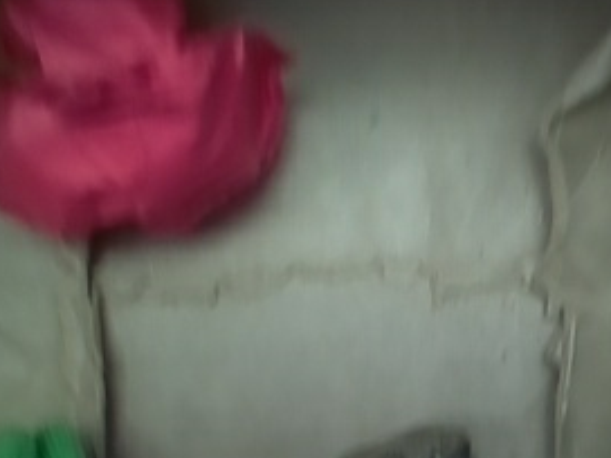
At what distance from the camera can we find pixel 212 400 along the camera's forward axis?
6.53 inches

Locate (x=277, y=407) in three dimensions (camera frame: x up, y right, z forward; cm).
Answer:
(-4.0, -0.7, 16.6)

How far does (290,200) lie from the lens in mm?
172

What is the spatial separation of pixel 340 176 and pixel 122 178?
58 mm

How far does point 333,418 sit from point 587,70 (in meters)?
0.092

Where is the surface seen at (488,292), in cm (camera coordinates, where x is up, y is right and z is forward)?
(-1.4, 4.2, 16.9)

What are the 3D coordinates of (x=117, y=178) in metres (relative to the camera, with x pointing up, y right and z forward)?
(0.009, -0.032, 0.130)

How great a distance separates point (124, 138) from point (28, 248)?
5.5 centimetres

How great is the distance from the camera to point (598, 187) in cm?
16.7

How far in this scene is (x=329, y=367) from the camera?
0.167 metres

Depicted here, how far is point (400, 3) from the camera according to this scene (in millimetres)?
176

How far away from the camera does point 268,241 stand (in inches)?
6.73

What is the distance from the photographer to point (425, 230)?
17.1cm

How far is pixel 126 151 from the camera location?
12.8cm

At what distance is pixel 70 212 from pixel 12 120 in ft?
0.058

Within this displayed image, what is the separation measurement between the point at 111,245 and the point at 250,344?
0.038m

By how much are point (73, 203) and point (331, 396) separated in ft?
0.229

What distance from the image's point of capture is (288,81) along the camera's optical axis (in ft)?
0.576
